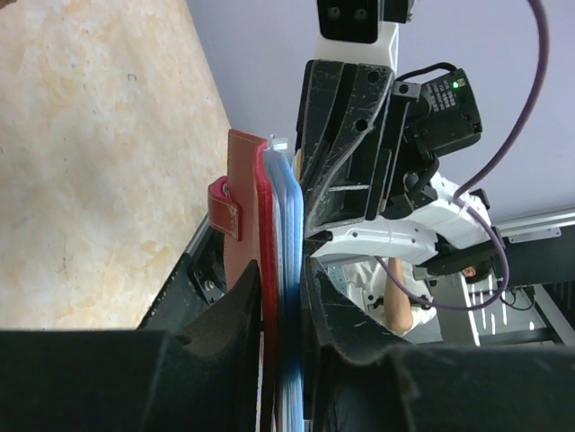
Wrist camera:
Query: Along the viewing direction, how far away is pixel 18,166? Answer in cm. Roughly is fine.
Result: Roughly 27 cm from the viewpoint.
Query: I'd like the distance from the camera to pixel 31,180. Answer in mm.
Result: Somewhere near 274 mm.
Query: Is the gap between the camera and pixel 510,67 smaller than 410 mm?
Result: No.
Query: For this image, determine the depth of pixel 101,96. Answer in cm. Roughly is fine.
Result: The depth is 37 cm.
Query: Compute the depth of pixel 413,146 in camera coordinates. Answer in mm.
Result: 352 mm.
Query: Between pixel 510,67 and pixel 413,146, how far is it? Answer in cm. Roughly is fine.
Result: Looks like 45 cm.
